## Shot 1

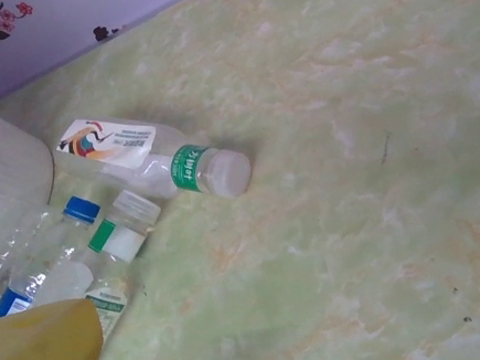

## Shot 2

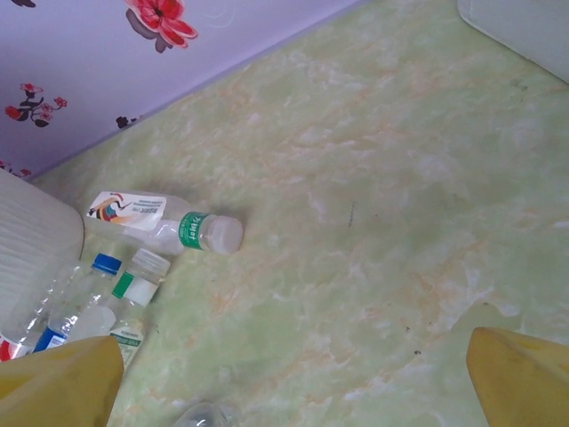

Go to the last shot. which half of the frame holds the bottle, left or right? left
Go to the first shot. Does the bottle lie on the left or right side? left
